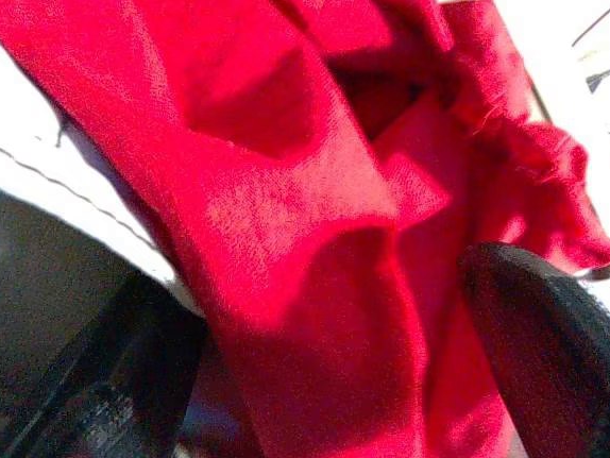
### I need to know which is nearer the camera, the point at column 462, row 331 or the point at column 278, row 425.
The point at column 278, row 425.

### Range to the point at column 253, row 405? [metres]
0.077 meters.

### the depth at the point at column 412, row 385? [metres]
0.086 meters.

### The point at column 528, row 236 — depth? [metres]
0.121 meters.

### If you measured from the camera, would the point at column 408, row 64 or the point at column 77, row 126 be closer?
The point at column 77, row 126.

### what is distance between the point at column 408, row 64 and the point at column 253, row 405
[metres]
0.100 meters.

